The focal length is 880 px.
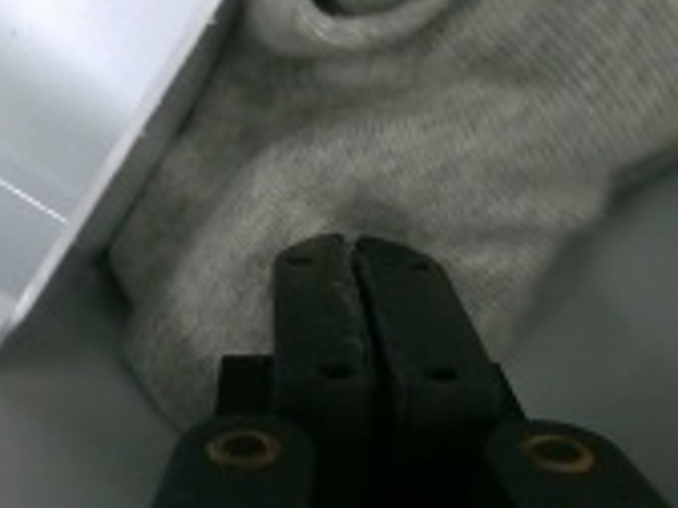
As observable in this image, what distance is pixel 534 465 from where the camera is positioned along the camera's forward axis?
68 millimetres

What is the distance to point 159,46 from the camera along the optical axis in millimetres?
138

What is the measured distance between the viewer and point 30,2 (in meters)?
0.136

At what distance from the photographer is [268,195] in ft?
0.340

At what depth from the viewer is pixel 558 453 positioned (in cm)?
7.2

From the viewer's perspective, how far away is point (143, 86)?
139 mm

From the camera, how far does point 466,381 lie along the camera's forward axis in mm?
75
